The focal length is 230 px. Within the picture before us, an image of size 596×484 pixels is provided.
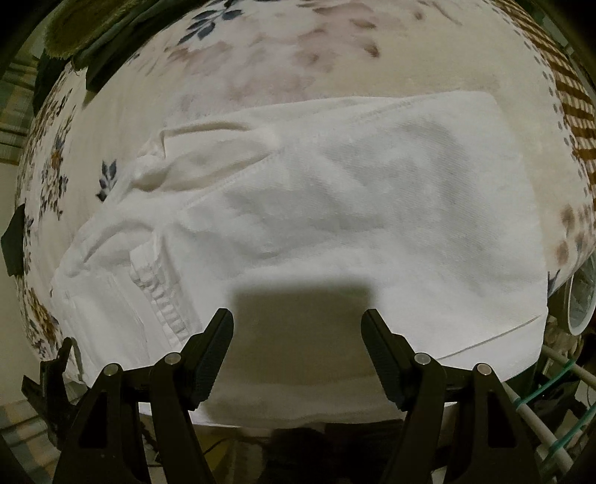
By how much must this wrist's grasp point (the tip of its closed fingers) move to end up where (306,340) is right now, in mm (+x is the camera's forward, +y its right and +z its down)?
(36, 7, 29)

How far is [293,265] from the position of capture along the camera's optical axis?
16.4 cm

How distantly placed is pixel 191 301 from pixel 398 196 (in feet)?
0.60

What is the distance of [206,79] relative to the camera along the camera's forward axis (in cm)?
16.8

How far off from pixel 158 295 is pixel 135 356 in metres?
0.12

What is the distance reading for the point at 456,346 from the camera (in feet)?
0.45

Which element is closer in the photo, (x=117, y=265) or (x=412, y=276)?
(x=412, y=276)

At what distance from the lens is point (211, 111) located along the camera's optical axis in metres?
0.17

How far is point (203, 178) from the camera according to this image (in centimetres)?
17.5

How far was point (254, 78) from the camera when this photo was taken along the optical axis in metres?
0.16

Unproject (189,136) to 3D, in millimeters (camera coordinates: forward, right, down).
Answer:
(176, -97, -108)

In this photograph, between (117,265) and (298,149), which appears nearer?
(298,149)

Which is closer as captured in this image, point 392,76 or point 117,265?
point 392,76

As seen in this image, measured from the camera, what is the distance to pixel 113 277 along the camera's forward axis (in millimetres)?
211

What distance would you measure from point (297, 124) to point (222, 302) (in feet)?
0.50

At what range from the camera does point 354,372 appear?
159 millimetres

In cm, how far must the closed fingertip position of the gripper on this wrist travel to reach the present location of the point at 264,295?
4.8

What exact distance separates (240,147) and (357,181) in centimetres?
9.7

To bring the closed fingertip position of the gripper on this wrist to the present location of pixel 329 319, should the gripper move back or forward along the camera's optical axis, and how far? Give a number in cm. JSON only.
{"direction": "forward", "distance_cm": 3.1}

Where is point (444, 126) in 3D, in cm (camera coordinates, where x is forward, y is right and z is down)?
(11.1, 9.8, -8.3)

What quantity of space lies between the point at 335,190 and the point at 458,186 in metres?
0.09

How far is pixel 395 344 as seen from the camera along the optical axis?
0.08 meters

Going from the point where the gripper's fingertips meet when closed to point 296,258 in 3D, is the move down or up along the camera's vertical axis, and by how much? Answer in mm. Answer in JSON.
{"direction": "up", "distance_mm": 33}

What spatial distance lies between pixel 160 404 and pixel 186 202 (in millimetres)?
162

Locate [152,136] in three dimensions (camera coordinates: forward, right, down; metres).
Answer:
(0.185, -0.151, -0.123)
